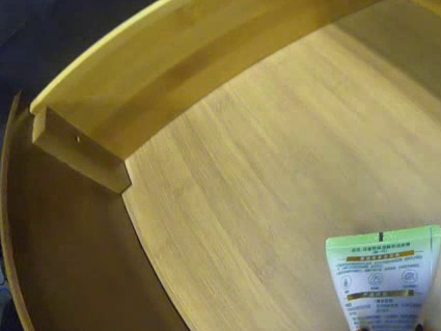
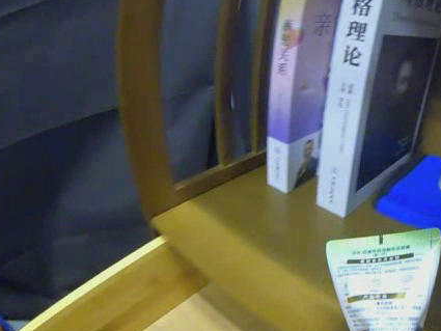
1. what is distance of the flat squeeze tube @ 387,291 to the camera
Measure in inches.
About 4.9 inches.
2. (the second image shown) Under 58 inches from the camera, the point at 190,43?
Yes.
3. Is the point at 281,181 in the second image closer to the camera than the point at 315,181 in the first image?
No.
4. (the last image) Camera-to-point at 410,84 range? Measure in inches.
About 11.5 inches.
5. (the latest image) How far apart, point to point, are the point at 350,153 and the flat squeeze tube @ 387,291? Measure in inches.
About 7.0 inches.
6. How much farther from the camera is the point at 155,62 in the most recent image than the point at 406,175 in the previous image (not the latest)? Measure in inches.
4.3 inches.
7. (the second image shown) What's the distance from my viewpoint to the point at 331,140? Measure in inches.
About 11.5 inches.
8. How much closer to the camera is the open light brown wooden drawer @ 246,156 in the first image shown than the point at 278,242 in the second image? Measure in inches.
2.7 inches.
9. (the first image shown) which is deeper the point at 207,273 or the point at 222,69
The point at 222,69.
